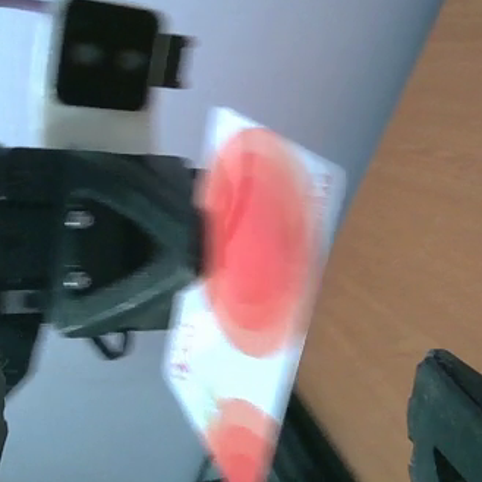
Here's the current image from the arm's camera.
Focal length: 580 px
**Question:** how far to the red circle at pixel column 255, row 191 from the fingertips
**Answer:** ~2 in

